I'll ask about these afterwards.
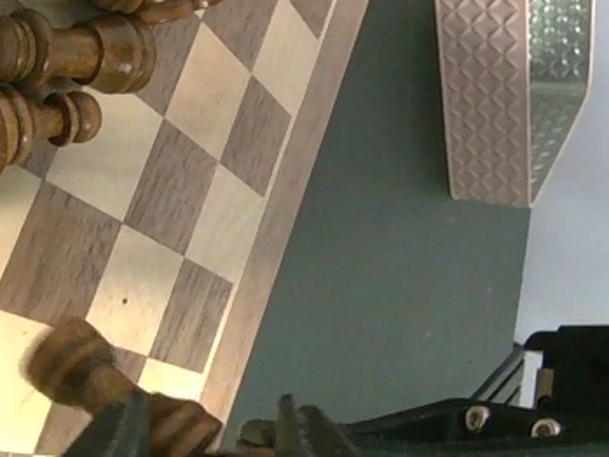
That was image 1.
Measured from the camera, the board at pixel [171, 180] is 188 mm away.
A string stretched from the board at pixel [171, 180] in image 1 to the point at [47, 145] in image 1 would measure 45 mm.
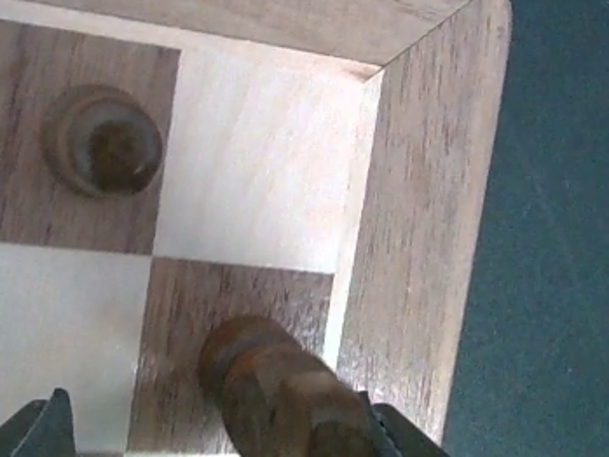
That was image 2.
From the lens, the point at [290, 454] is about 75 mm away.
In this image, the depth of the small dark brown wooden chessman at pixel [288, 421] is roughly 77 mm.
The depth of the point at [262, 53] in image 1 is 216 mm.
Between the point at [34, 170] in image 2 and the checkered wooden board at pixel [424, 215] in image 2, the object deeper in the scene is the checkered wooden board at pixel [424, 215] in image 2.
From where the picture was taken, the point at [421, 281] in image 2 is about 118 mm away.
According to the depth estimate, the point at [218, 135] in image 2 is 101 mm from the camera.
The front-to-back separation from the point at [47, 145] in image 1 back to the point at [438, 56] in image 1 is 268 mm.
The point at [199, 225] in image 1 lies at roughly 203 mm from the camera.
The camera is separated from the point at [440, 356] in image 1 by 521 mm.
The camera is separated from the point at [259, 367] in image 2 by 89 mm.
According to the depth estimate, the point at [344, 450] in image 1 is 78 mm from the camera.
